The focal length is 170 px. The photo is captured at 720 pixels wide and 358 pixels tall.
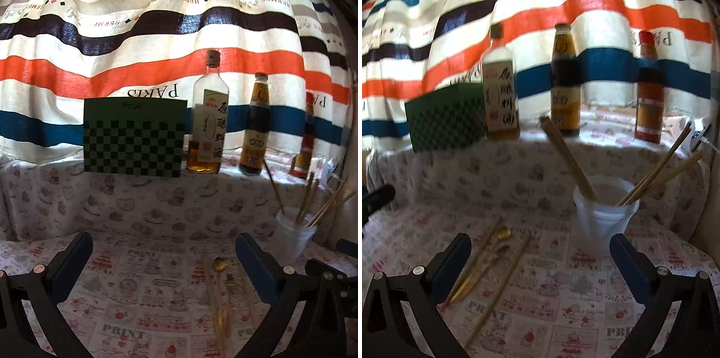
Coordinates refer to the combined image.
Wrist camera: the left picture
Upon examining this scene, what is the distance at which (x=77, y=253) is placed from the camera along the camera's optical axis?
0.245 ft

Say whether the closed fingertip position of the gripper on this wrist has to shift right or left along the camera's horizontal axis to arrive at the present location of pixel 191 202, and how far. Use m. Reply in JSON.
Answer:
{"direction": "right", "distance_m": 0.037}

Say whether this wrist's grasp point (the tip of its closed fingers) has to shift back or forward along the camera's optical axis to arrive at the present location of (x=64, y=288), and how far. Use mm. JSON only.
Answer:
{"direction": "back", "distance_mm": 74}

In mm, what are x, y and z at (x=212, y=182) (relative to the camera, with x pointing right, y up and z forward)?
(65, -6, 321)

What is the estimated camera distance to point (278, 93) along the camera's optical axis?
0.990ft

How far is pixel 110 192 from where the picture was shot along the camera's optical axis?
0.986 ft

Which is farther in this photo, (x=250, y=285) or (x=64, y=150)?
(x=64, y=150)

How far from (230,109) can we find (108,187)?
30.4 cm

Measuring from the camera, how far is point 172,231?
34.3 centimetres

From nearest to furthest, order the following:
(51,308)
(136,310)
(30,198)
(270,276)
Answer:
1. (51,308)
2. (270,276)
3. (136,310)
4. (30,198)

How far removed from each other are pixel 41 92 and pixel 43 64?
0.066 metres

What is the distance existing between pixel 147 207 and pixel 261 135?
28.8cm

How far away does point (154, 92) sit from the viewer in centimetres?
34.9

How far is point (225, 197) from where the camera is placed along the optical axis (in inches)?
13.11

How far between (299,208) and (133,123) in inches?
17.60

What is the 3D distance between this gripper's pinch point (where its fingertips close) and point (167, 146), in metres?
0.168

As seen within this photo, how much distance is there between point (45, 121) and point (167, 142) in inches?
10.55

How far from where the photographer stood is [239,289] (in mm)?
223

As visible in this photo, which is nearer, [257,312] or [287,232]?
[257,312]

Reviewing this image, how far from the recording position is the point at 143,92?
0.353 meters

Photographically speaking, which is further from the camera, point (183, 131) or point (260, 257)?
point (183, 131)

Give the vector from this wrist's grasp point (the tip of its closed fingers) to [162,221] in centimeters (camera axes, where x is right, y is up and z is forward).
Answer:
(-2.0, -4.6, 20.2)

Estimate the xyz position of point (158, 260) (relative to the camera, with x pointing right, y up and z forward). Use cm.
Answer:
(-3.5, -14.7, 27.8)

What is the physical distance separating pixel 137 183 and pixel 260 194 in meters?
0.259

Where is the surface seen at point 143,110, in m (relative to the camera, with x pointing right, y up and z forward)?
(-0.053, 0.107, 0.246)

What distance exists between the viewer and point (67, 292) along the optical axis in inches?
2.21

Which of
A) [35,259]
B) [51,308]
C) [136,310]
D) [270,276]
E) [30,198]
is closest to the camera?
[51,308]
